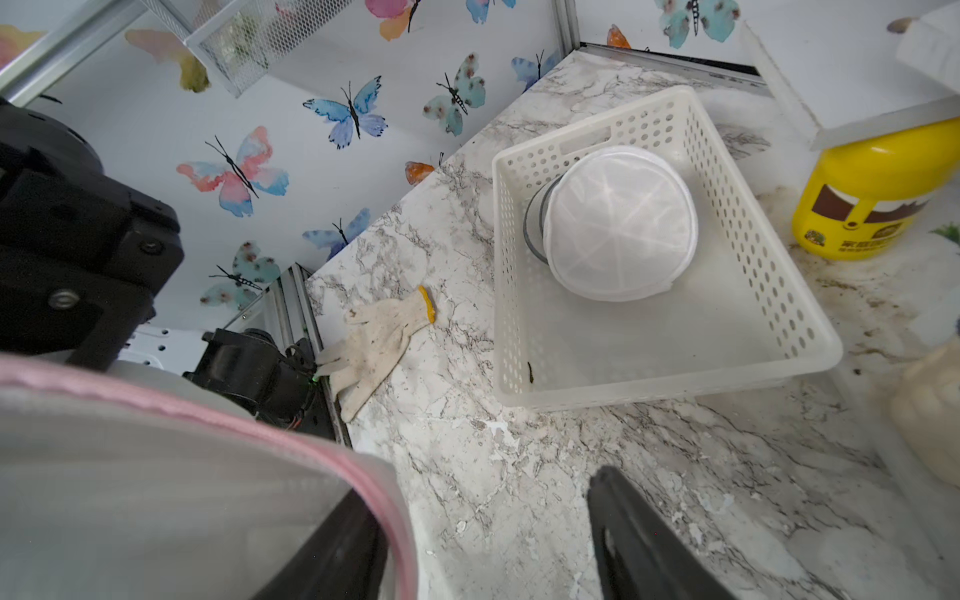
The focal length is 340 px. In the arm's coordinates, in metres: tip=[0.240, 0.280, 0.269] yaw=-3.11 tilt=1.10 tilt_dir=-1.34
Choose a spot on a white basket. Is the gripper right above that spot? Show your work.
White basket: at (738, 330)
Going straight down, the gripper lands at: (591, 528)
Gap right in the image ≈ 0.164 m
Gap up in the image ≈ 0.149 m
Image right, in the arm's axes = (cos(yaw), sin(yaw)) = (cos(-3.11), sin(-3.11)) = (-1.000, -0.032)
Image up, in the arm's axes = (-sin(yaw), cos(yaw)) = (0.032, -1.000)
Move = gap right × image right + gap up × image up = 0.164 × (-1.000, -0.032) + 0.149 × (0.032, -1.000) = (-0.159, -0.154) m
Goal = tip + move = (0.240, 0.280) + (-0.159, -0.154) = (0.081, 0.126) m
Length of the move = √((-0.159)² + (-0.154)²) = 0.221 m
Lined up (within 0.02 m)? 0.221 ≥ 0.02, so no
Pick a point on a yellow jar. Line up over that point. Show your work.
Yellow jar: at (875, 180)
Going straight down, the gripper lands at: (591, 528)
Gap right in the image ≈ 0.244 m
Gap up in the image ≈ 0.190 m
Image right, in the arm's axes = (cos(yaw), sin(yaw)) = (cos(-3.11), sin(-3.11)) = (-1.000, -0.032)
Image up, in the arm's axes = (-sin(yaw), cos(yaw)) = (0.032, -1.000)
Move = gap right × image right + gap up × image up = 0.244 × (-1.000, -0.032) + 0.190 × (0.032, -1.000) = (-0.238, -0.198) m
Goal = tip + move = (0.240, 0.280) + (-0.238, -0.198) = (0.002, 0.082) m
Length of the move = √((-0.238)² + (-0.198)²) = 0.310 m
Lined up before moving (within 0.02 m)? 0.310 ≥ 0.02, so no
